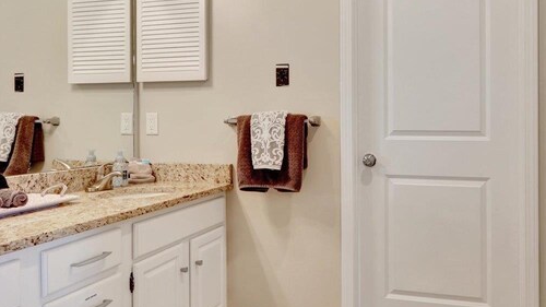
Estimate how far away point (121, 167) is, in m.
2.172
